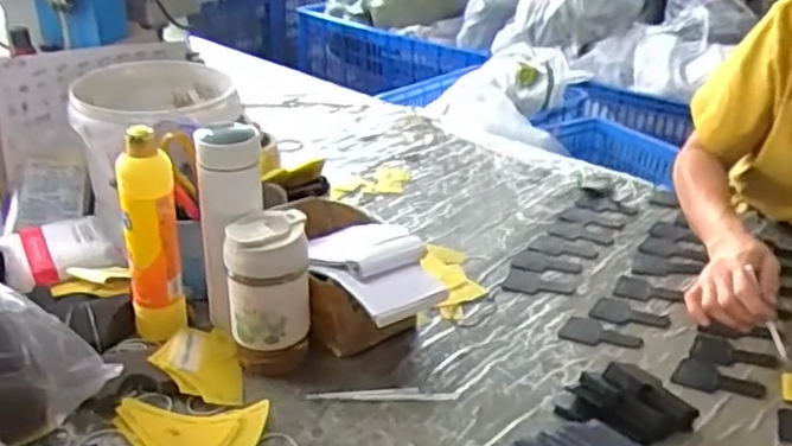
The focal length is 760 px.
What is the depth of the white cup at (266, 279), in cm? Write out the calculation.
Endpoints: (264, 210), (272, 351)
True size ≈ 14.3 cm
Size in the image = √((272 − 264)² + (351 − 210)²) = 141 px
Depth = focal length × true size / size in the image = 760 × 14.3 / 141 = 77.1 cm
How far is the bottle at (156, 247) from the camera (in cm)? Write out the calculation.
Endpoints: (138, 124), (165, 341)
True size ≈ 22.8 cm
Size in the image = √((165 − 138)² + (341 − 124)²) = 219 px
Depth = focal length × true size / size in the image = 760 × 22.8 / 219 = 79.1 cm
